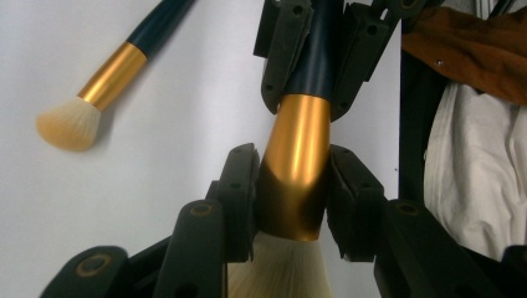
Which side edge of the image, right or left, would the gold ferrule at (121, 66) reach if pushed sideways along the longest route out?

right

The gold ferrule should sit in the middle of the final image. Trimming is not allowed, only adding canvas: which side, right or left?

left

